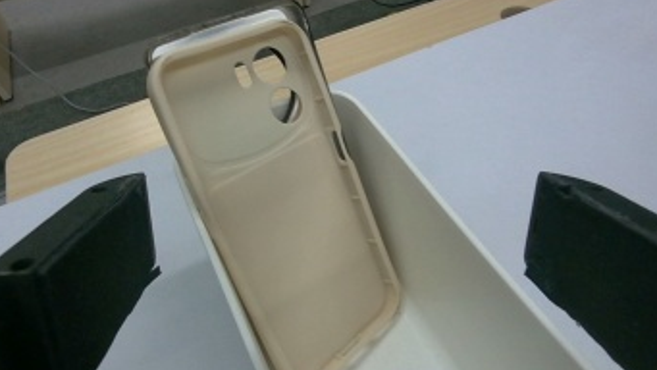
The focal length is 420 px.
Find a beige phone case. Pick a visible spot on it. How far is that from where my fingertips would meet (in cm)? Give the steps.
Where the fingertips would meet: at (341, 188), depth: about 11.4 cm
Beige phone case: at (236, 85), depth: about 19.3 cm
Ahead = object depth - fingertip depth = 19.3 - 11.4 = 7.9 cm
Right of the fingertips: about -4.2 cm
Down from the fingertips: about -4.2 cm
Total distance = sqrt(ahead^2 + right^2 + down^2) = sqrt(7.9^2 + (-4.2)^2 + (-4.2)^2) = 9.9 cm
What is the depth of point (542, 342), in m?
0.14
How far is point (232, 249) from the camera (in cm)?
18.7
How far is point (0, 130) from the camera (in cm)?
141.0
